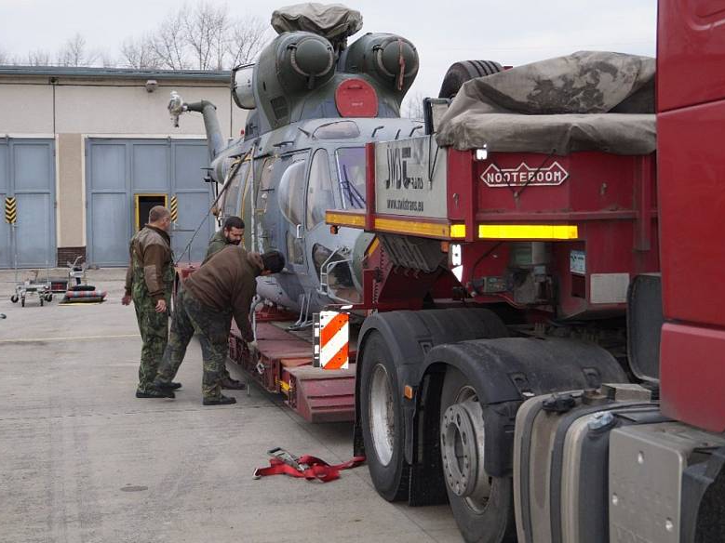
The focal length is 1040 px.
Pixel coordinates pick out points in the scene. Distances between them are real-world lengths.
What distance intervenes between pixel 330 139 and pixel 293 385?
303 centimetres

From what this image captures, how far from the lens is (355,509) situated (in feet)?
21.5

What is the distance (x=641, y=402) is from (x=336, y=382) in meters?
4.26

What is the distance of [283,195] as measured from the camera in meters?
10.8

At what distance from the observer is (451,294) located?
7.82 metres

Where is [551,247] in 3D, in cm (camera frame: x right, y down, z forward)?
(99, -12, 546)

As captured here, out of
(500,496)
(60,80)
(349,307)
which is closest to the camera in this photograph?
(500,496)

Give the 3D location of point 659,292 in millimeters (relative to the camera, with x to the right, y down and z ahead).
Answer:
(1269, 90, 4459)

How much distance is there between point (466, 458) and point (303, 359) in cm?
400

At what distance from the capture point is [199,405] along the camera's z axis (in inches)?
396

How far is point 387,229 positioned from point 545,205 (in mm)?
1709

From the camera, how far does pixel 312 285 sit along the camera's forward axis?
10391 millimetres

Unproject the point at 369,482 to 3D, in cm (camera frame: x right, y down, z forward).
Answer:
(5, 145, 718)

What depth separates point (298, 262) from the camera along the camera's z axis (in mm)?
10509

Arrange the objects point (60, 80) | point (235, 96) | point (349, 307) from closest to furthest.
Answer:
point (349, 307) → point (235, 96) → point (60, 80)

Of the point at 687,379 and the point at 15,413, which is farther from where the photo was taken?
the point at 15,413

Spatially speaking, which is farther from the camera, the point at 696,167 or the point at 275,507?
the point at 275,507

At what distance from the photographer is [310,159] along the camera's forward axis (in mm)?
10391

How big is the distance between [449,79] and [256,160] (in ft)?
18.3

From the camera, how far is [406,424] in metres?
6.07

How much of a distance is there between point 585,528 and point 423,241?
2729mm

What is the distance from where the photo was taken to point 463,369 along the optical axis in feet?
17.3

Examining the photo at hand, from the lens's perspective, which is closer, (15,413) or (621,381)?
(621,381)
